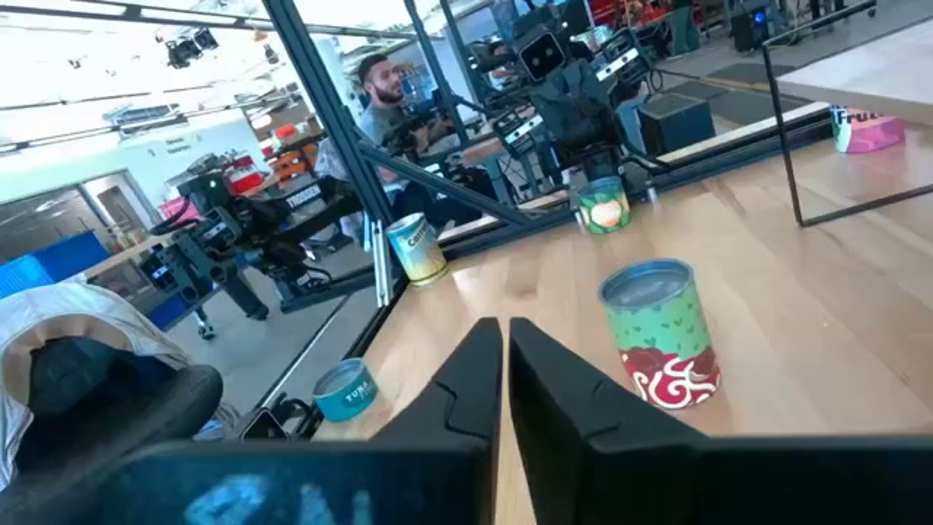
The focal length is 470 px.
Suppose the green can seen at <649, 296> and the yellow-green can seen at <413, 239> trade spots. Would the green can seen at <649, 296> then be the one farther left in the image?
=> yes
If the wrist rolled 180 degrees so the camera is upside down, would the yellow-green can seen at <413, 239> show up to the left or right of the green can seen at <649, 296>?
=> right
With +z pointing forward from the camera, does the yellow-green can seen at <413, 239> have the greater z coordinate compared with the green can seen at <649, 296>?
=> yes
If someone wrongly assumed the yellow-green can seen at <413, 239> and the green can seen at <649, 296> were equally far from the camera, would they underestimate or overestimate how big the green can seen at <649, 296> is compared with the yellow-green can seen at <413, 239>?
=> overestimate
